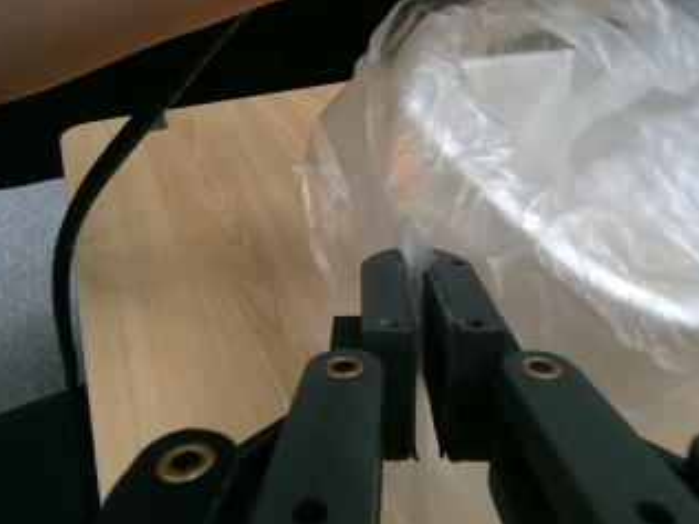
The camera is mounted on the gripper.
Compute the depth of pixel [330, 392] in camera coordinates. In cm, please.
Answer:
6.5 centimeters
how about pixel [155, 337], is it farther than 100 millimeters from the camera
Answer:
Yes
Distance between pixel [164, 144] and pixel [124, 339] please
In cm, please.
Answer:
21.3 centimeters
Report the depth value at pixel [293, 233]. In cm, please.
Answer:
33.8 centimeters
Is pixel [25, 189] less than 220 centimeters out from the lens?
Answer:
Yes
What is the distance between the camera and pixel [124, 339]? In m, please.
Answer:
0.268 meters
